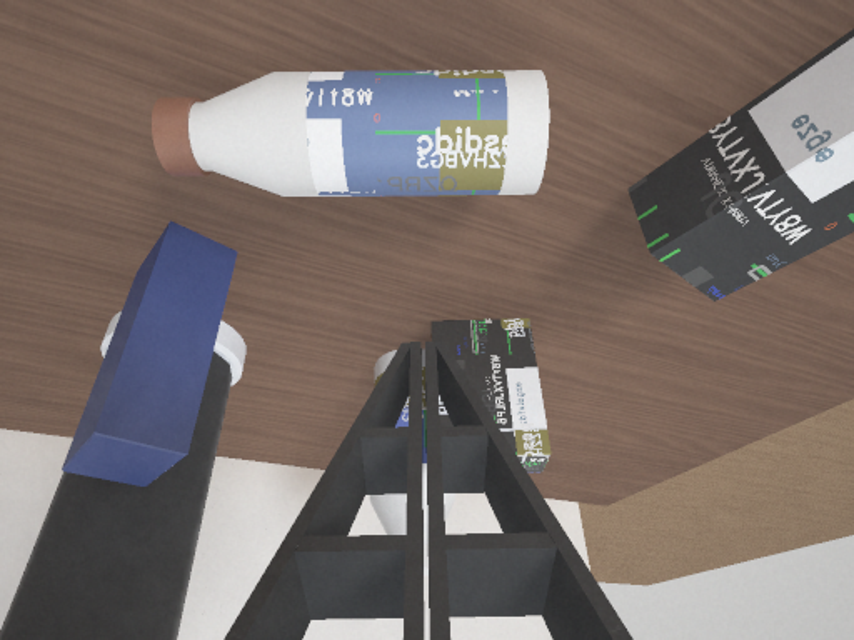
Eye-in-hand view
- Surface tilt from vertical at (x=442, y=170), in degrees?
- Around 87°
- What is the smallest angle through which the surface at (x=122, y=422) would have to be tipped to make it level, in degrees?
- Around 90°
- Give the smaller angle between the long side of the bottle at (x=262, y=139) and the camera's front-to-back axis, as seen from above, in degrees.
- Around 89°
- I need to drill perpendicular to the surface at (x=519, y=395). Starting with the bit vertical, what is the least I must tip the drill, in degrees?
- Around 90°
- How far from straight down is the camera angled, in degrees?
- Around 55°
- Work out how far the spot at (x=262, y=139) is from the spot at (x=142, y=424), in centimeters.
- Around 13 cm
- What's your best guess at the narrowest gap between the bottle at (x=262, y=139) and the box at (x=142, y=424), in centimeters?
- Around 6 cm
